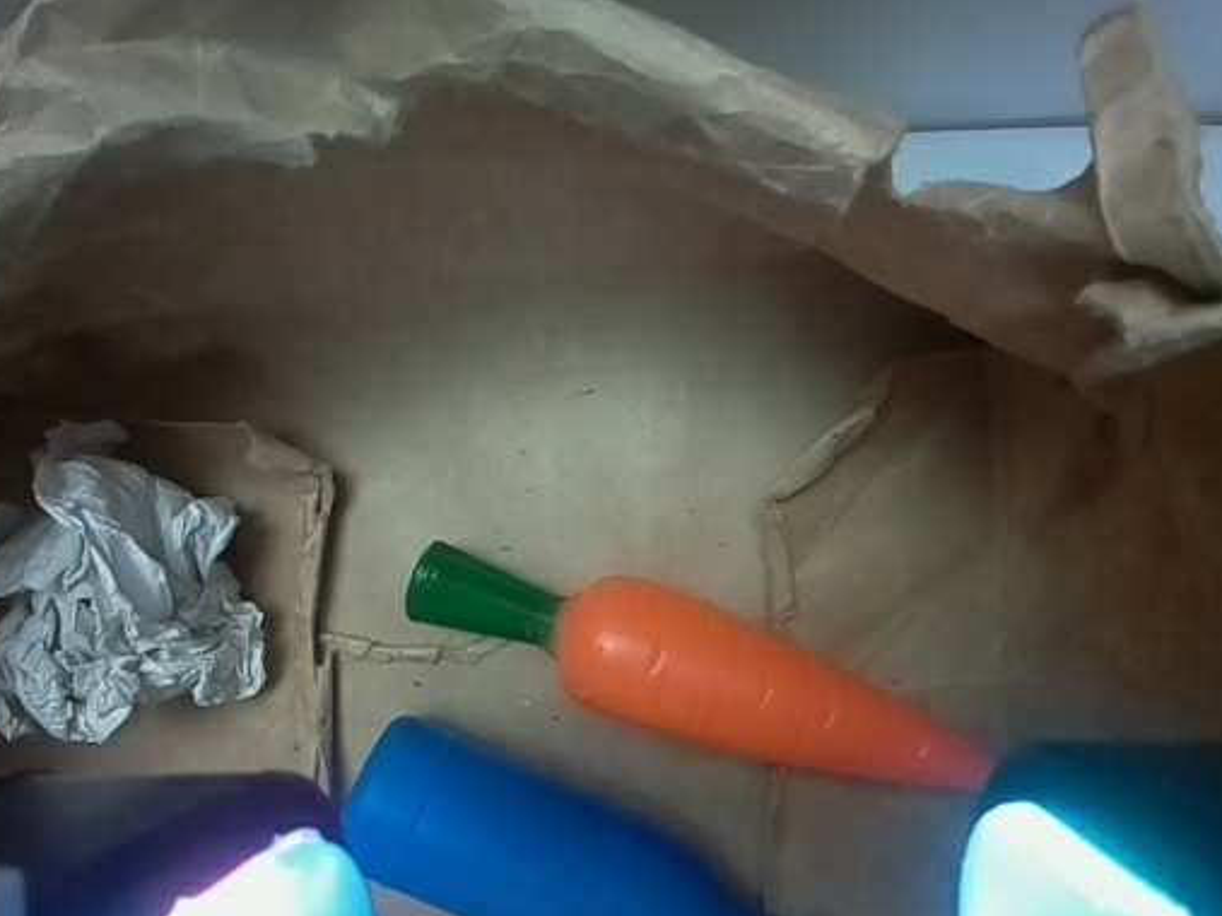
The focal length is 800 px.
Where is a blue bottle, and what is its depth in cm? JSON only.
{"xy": [454, 825], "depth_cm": 15.6}
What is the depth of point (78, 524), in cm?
14.0
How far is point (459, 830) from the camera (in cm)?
15.6
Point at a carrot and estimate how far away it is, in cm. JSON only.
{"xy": [651, 656], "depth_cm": 15.6}
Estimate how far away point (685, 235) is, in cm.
15.9
